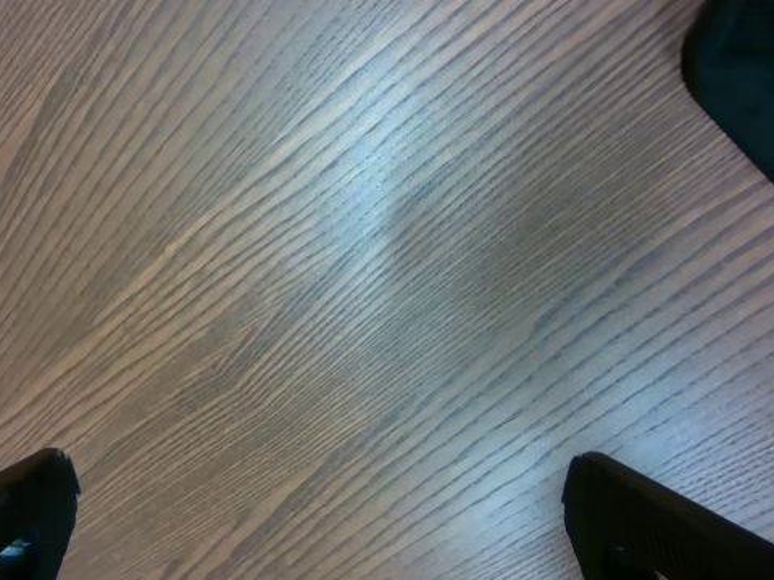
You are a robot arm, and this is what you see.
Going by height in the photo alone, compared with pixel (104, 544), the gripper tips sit higher.
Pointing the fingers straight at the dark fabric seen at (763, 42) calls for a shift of 18 centimetres right and 7 centimetres up.
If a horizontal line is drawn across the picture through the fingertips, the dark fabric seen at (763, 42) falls above it.
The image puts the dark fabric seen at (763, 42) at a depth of 21 centimetres.
